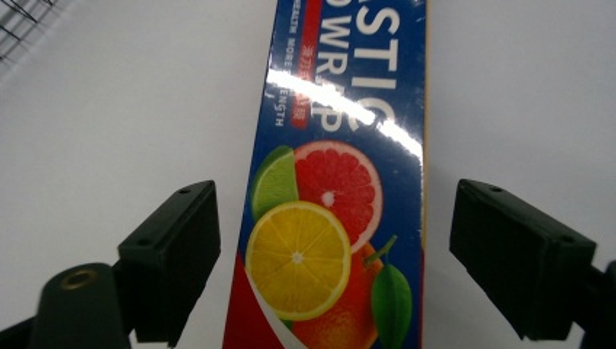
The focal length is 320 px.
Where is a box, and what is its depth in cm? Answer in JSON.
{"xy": [327, 274], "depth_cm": 8.6}
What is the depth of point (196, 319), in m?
0.135
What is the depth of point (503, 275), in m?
0.074
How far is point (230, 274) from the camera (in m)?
0.139
